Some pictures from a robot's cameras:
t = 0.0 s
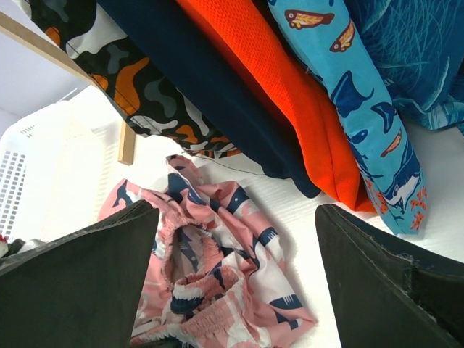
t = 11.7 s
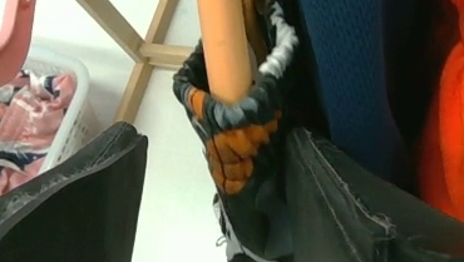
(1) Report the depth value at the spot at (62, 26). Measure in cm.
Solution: 74.5 cm
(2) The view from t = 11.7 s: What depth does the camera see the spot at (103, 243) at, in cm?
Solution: 10.2 cm
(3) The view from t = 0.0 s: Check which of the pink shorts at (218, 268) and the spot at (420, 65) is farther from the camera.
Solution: the pink shorts at (218, 268)
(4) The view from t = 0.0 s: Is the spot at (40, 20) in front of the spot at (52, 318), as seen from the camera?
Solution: nope
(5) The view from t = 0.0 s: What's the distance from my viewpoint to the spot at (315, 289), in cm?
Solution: 32.8 cm
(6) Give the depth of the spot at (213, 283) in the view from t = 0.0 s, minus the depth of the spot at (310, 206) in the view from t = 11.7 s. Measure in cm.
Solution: 22.9 cm
